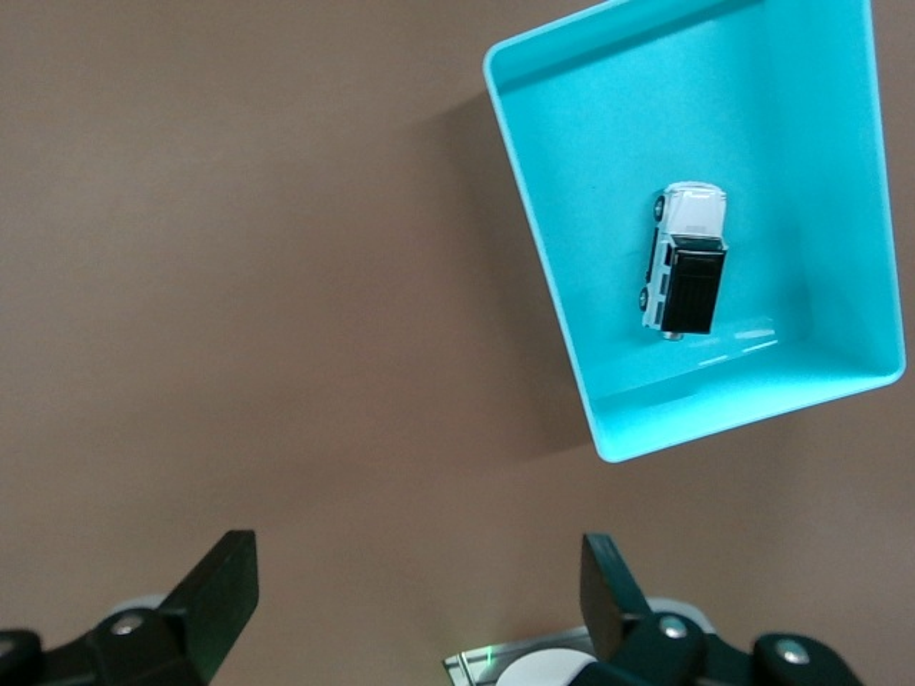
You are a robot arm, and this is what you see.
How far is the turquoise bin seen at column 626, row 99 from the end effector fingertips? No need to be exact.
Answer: 42cm.
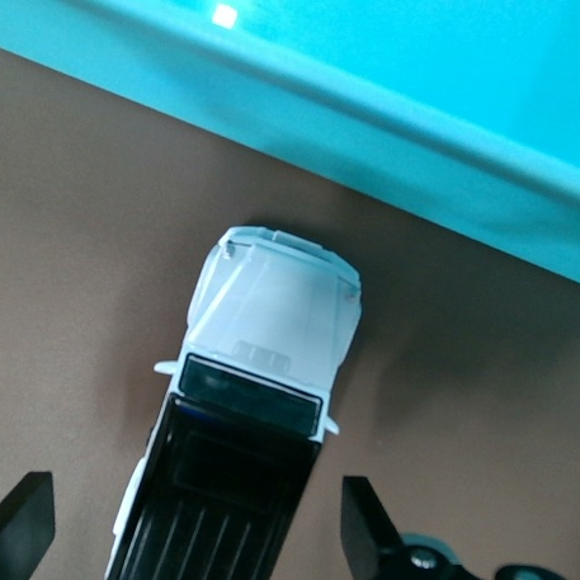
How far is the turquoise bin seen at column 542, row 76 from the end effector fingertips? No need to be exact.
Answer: 18cm.
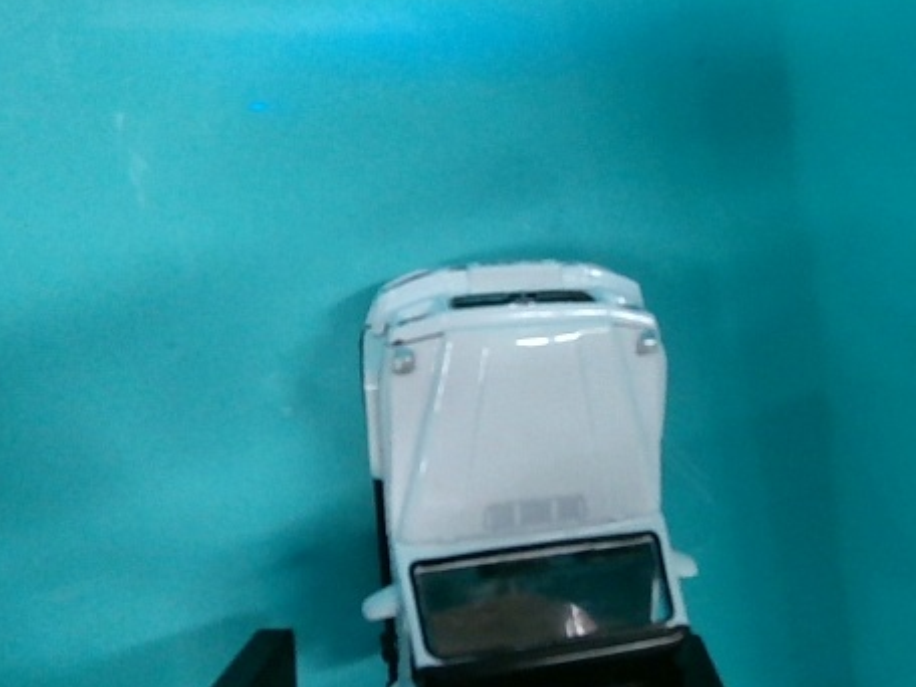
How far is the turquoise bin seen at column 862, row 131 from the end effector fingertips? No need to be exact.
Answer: 13cm.
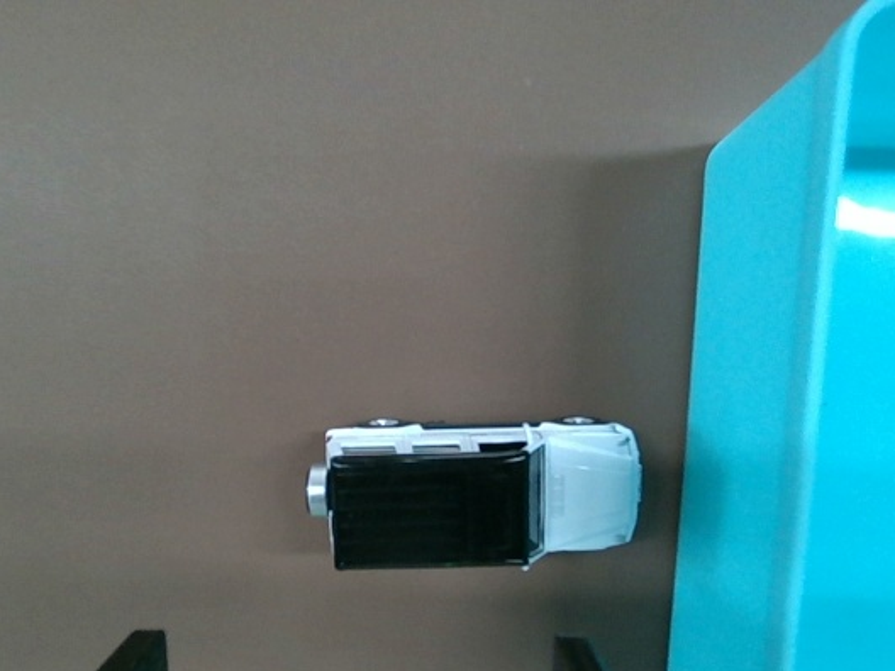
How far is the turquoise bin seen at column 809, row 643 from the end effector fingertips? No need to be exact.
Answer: 23cm.
